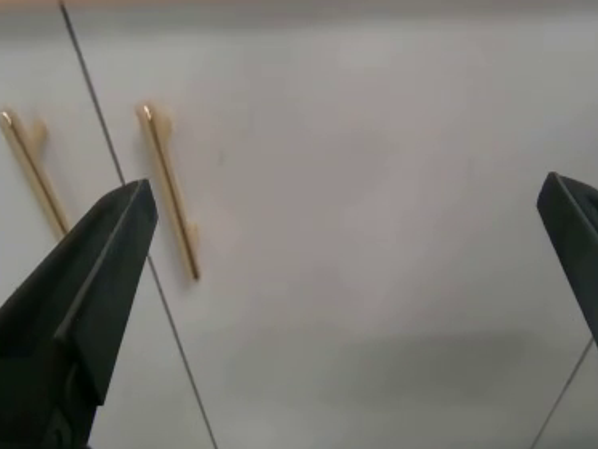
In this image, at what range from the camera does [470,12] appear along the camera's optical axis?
0.872ft

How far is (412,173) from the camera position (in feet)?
1.13

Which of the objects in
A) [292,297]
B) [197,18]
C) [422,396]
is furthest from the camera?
[422,396]

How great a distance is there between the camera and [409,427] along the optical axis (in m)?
0.63

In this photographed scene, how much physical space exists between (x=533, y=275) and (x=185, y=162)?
0.30 m

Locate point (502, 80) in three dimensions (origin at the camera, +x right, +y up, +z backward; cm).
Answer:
(11.8, 8.3, -29.6)

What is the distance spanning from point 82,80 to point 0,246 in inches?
6.44

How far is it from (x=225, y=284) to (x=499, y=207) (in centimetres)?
21.8

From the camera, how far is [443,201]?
36.3cm

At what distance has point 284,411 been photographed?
58.6cm

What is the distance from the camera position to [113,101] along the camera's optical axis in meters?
0.29

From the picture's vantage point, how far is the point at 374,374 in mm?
534

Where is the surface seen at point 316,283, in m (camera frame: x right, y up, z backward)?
(0.014, -0.047, -0.422)

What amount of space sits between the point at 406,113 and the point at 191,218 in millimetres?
163

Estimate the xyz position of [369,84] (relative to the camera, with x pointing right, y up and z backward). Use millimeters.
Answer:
(40, 80, -295)

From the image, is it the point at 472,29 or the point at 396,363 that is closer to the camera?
the point at 472,29

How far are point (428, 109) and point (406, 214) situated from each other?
8.6cm

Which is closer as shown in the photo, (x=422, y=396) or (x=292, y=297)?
(x=292, y=297)

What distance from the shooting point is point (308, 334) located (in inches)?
18.73

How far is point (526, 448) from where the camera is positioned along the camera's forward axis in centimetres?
70.2

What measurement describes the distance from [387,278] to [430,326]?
0.291 feet

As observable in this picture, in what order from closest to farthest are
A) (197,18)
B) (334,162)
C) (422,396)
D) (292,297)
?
(197,18), (334,162), (292,297), (422,396)

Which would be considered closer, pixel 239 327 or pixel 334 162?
pixel 334 162
